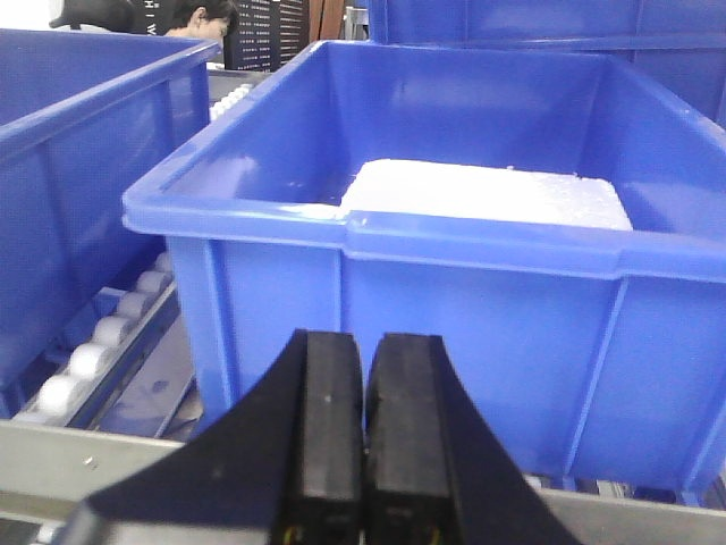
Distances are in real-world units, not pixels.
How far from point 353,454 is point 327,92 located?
63.2cm

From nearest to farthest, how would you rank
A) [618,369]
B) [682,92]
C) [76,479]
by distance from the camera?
1. [618,369]
2. [76,479]
3. [682,92]

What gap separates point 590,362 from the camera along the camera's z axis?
0.957 feet

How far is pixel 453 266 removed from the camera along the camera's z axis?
0.892 ft

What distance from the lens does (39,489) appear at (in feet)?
1.17

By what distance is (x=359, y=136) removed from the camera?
71.2 cm

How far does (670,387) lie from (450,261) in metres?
0.15

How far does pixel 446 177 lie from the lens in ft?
1.77

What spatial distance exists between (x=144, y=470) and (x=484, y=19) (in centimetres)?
67.9

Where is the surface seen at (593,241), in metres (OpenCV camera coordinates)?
(0.107, -0.003, 0.246)

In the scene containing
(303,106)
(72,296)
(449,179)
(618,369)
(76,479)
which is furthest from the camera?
(303,106)

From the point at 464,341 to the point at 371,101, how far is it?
459mm

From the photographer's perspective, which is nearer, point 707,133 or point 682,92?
point 707,133

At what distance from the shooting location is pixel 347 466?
80mm

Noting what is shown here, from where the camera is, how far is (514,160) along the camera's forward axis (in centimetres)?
69.0

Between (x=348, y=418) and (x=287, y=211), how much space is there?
0.18 meters

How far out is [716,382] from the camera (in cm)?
28.7

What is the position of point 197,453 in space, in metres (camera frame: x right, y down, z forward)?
(-0.020, 0.028, 0.076)

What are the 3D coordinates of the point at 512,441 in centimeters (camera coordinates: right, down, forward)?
(9.5, 11.3, 32.9)

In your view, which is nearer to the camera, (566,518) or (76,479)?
(566,518)

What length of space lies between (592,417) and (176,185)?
261mm

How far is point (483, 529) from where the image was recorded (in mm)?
65

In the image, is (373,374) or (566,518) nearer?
(373,374)
